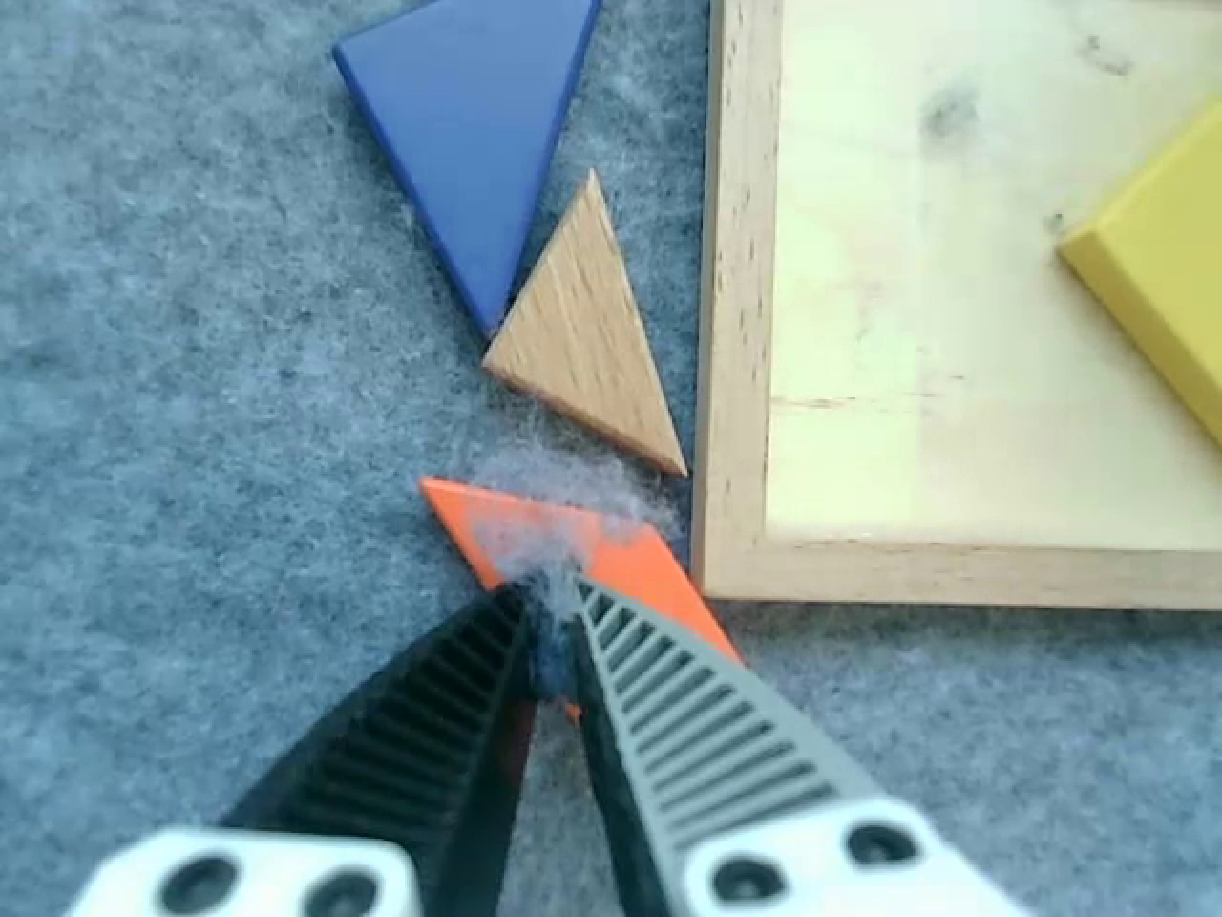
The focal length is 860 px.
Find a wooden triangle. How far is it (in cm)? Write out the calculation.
Pixel: (583, 344)
Endpoints: (487, 369), (641, 322)
Apparent size = √((641 - 487)² + (369 - 322)²) = 161 px
Real size ≈ 2.3 cm
Depth = focal length × real size / apparent size = 860 × 2.3 / 161 = 12.3 cm
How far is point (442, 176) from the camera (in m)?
0.124
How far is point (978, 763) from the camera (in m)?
0.139
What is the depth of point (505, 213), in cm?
12.5
